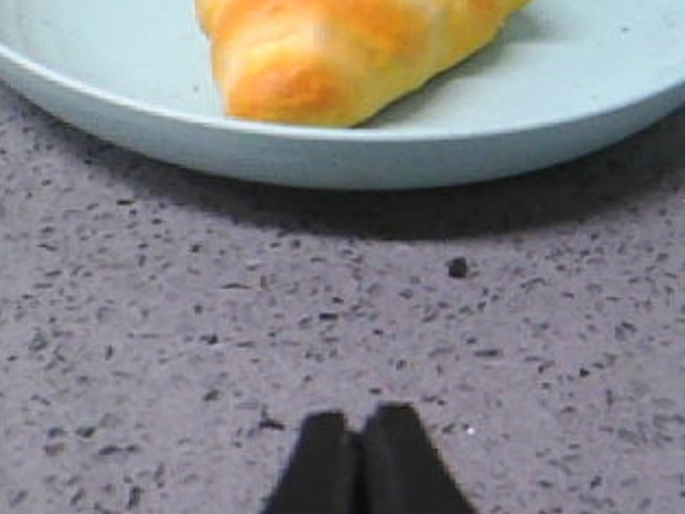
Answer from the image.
In this image, the depth of point x=408, y=222 is roughly twenty centimetres.
In this image, the depth of point x=147, y=386 is roughly seventeen centimetres.
In this image, the depth of point x=375, y=460 is roughly ten centimetres.
In this image, the depth of point x=272, y=274 is roughly nineteen centimetres.
